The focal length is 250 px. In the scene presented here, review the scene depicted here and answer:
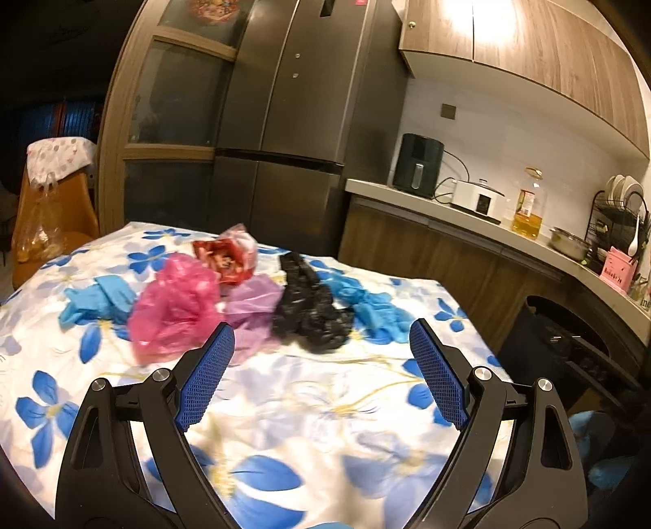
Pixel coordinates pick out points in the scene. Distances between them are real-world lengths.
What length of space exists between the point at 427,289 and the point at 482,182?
2.748 feet

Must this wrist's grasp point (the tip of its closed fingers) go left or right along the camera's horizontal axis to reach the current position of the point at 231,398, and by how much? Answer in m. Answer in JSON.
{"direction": "left", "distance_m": 0.073}

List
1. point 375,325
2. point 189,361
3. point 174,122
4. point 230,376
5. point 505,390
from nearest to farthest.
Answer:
point 505,390 < point 189,361 < point 230,376 < point 375,325 < point 174,122

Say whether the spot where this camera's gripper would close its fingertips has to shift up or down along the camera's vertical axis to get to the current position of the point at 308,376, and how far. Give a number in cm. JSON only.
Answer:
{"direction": "down", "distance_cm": 7.3}

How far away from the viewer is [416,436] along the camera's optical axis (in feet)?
0.52

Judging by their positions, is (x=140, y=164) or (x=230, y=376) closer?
(x=230, y=376)

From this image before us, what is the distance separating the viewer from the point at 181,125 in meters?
0.96

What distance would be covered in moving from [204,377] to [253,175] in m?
1.04

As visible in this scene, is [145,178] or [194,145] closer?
[145,178]

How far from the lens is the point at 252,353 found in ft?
0.70

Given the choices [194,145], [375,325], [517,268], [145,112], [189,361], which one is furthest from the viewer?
[194,145]

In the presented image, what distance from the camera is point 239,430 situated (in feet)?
0.47

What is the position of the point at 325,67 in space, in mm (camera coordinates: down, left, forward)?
(-720, -9, 727)

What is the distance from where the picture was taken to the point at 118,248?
325mm

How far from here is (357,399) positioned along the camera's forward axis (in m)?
0.19

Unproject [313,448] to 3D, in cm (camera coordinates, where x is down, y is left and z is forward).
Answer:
(13.8, 0.7, 14.2)

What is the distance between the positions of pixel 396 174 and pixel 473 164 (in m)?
0.48

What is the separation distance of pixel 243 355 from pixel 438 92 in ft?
5.22

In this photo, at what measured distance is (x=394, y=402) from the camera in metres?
0.19

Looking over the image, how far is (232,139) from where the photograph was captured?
40.78 inches

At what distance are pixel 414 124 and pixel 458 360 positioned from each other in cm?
150.2

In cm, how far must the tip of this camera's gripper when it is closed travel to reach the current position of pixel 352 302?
21.1

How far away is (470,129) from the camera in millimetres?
1080

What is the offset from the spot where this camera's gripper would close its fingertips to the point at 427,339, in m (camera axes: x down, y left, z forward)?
(-0.001, -0.044, -0.036)

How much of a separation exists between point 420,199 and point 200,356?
2.800 feet

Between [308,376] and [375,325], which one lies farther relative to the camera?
[375,325]

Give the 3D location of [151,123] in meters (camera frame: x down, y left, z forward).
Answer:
(-0.626, 0.791, 0.816)
